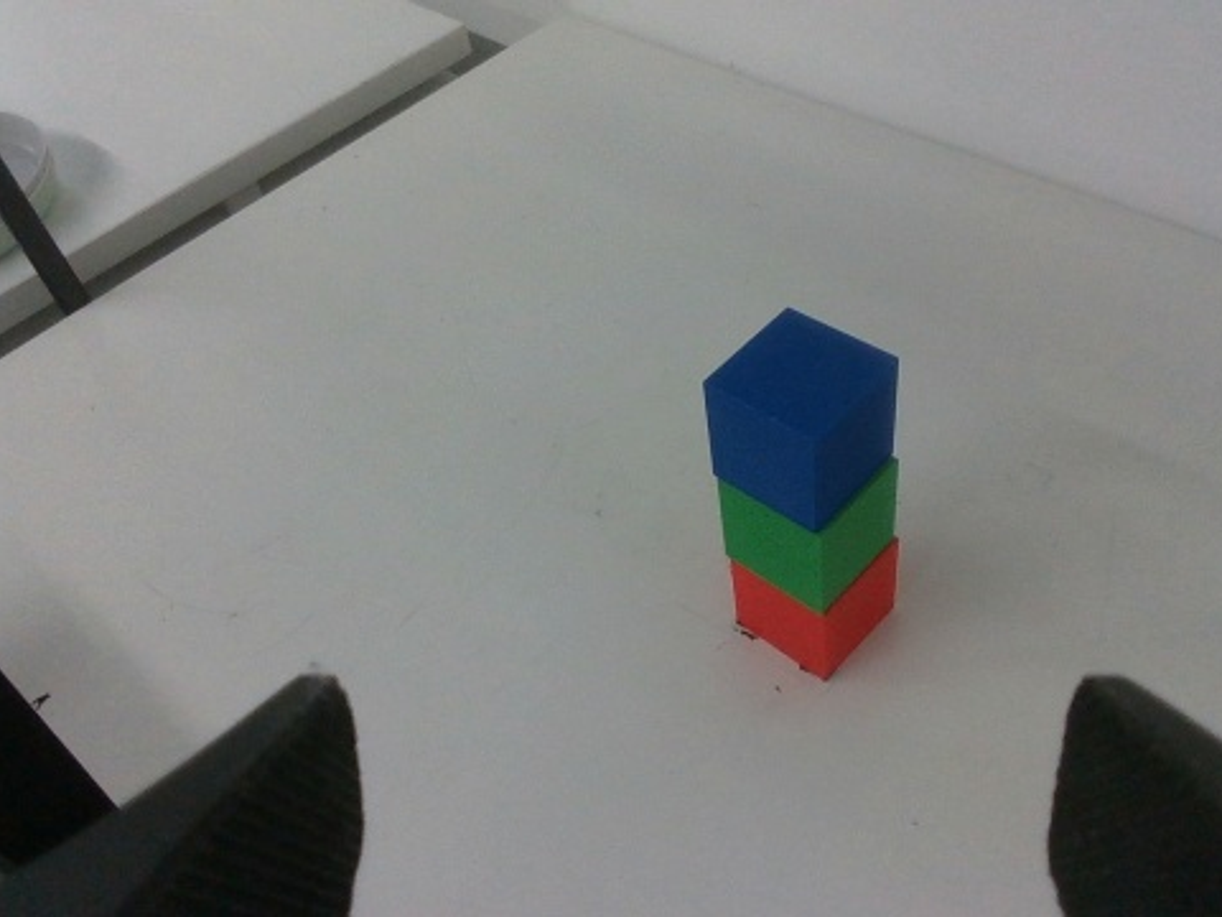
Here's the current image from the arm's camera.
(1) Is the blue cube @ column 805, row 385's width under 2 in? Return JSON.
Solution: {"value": false}
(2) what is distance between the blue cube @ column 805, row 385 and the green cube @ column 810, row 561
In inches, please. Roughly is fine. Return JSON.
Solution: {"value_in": 3}
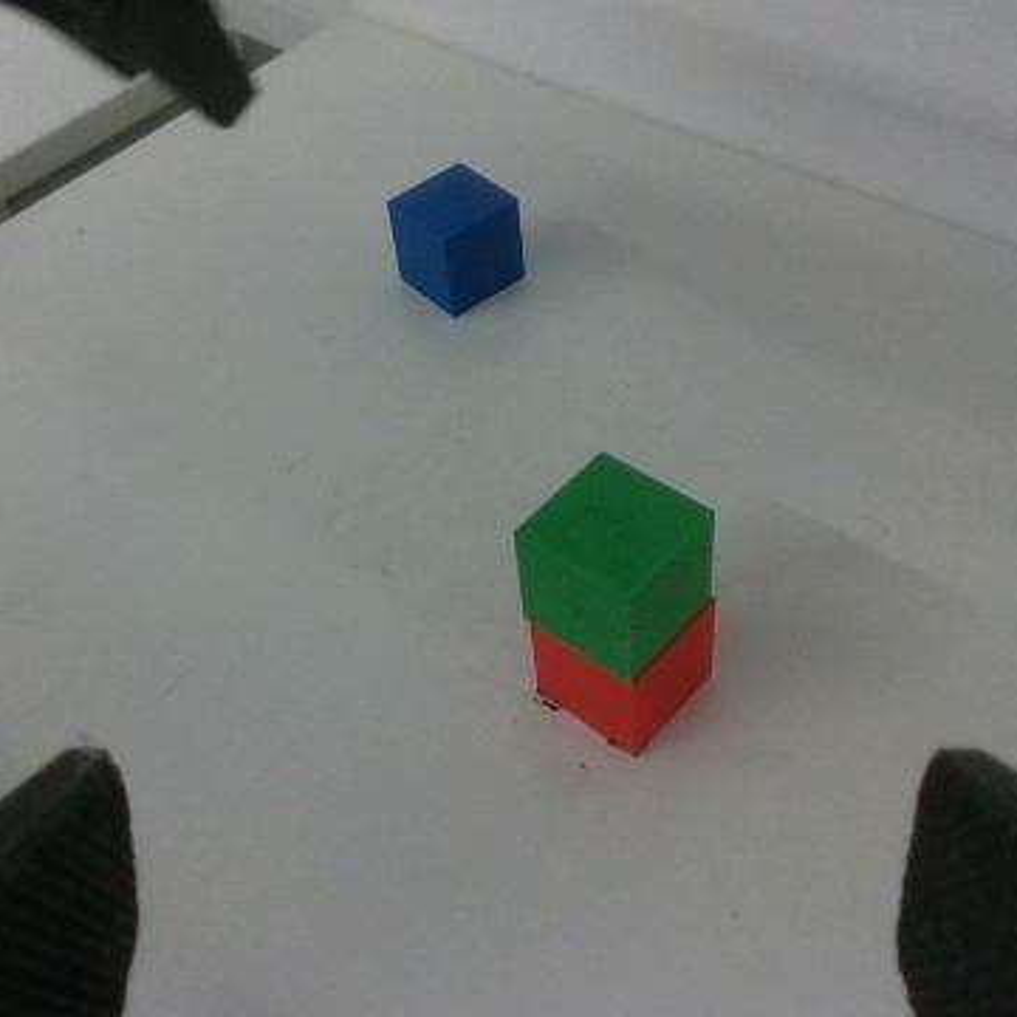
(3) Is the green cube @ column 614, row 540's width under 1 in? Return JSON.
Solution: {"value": false}
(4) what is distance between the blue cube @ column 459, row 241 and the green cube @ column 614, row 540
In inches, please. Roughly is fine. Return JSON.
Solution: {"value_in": 11}
